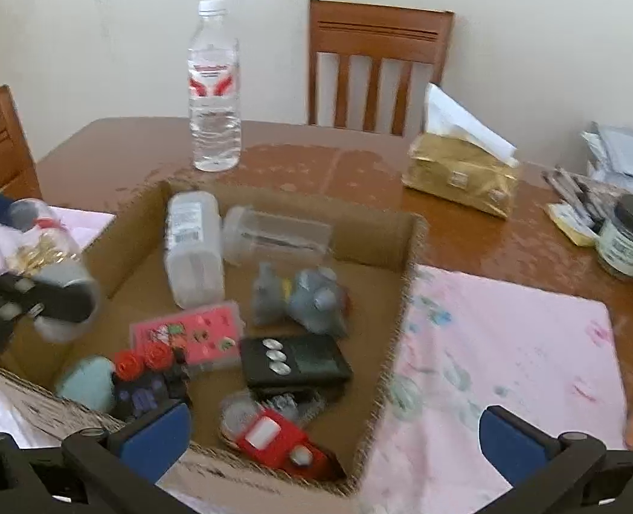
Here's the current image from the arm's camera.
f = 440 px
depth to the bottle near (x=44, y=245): 202 millimetres
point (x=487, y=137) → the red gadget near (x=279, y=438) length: 371 millimetres
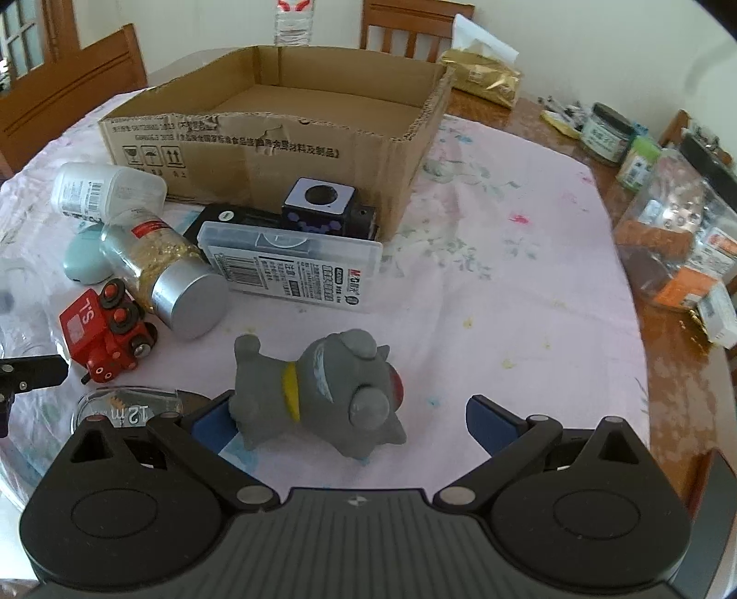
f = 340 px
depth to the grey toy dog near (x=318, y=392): 123 millimetres
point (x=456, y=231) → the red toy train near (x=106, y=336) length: 231 millimetres
